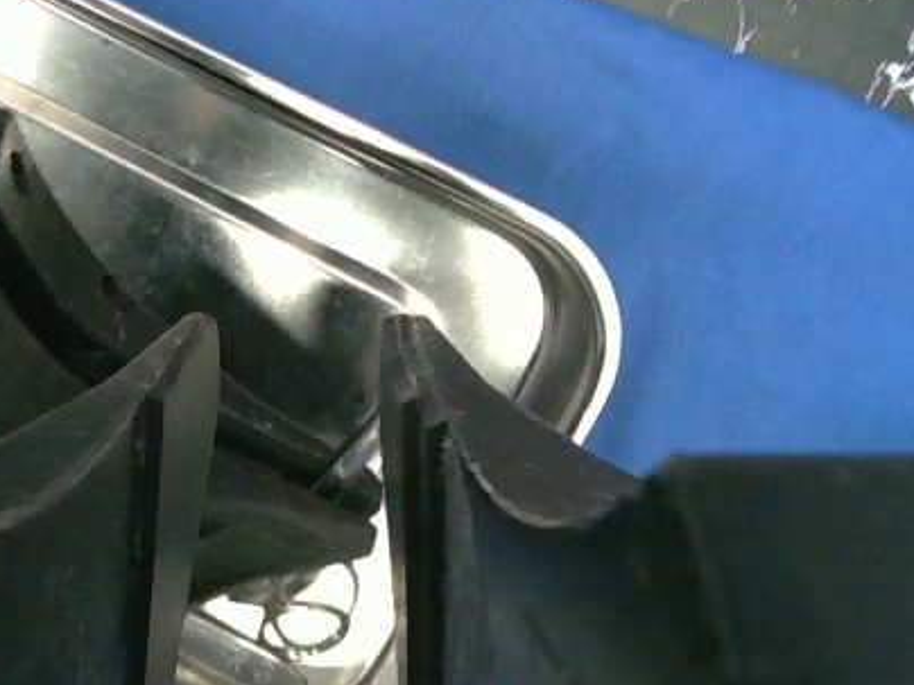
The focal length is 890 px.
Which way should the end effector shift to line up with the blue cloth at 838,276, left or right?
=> Right
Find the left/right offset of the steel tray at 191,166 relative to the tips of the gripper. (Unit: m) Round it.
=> Left: 0.03 meters
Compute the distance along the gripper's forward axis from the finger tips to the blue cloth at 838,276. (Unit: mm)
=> 46 millimeters
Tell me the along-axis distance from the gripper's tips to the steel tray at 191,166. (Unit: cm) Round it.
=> 8 centimeters
